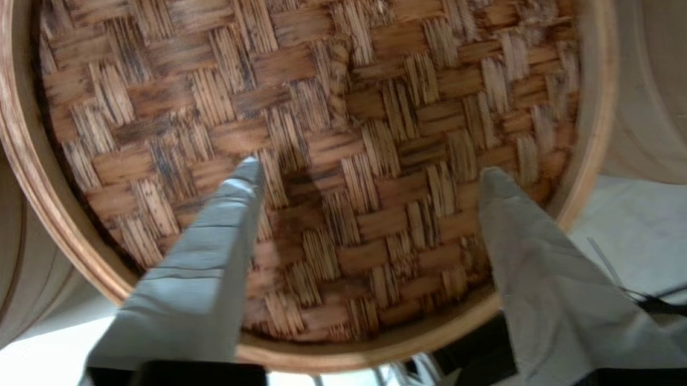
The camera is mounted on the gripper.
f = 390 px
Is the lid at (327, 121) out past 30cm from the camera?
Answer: No.
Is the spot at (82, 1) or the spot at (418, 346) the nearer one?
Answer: spot at (82, 1)
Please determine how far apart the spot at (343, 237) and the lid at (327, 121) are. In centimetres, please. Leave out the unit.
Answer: 5.5
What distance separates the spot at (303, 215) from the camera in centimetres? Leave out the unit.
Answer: 18.2
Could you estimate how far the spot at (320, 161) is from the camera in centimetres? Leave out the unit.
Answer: 17.9
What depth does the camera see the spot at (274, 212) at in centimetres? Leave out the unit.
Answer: 18.0
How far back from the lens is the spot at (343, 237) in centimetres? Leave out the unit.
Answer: 18.7
